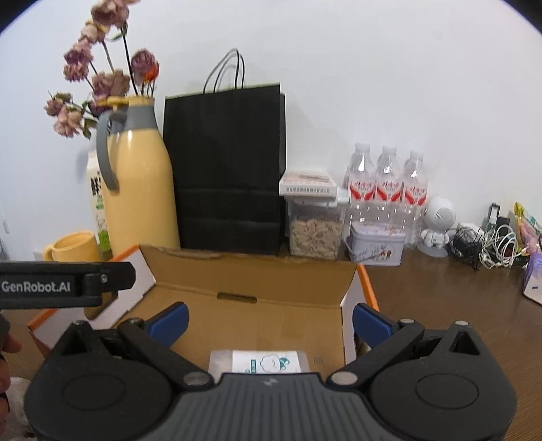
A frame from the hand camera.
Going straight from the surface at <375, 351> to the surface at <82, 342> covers 3.9 in.
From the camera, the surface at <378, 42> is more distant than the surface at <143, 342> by 12.9 in.
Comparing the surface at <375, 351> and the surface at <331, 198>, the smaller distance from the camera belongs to the surface at <375, 351>.
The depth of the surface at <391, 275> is 16.6 in.
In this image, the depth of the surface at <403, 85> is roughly 16.9 in.
